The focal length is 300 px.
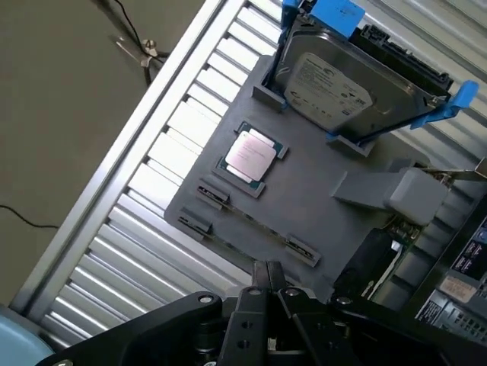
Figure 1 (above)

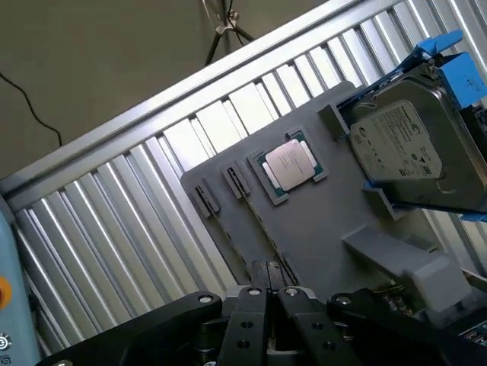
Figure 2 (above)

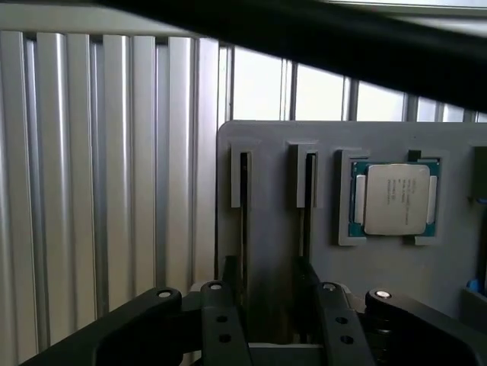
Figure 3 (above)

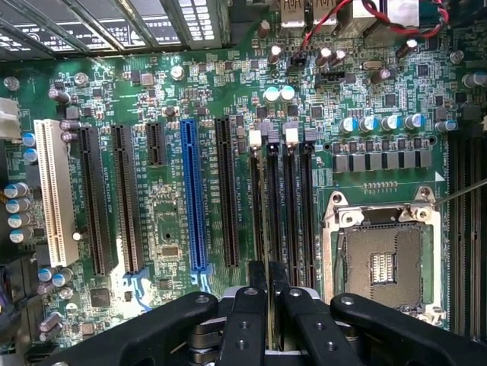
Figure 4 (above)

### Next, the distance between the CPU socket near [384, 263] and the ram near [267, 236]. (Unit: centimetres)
8.0

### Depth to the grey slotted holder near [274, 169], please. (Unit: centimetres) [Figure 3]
18.8

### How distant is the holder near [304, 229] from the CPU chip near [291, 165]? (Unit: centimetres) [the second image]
7.1

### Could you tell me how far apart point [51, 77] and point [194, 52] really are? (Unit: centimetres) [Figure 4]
8.9

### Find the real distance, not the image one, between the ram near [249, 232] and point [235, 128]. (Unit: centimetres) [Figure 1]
11.0

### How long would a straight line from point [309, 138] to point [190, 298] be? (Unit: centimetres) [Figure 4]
10.5

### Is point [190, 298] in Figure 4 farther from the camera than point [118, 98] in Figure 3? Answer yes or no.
no

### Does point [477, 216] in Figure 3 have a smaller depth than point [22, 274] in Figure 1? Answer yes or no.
yes

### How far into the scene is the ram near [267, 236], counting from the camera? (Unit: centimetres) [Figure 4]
18.2

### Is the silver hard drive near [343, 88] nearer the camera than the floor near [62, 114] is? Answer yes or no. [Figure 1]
yes

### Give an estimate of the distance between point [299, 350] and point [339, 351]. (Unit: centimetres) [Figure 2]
1.2

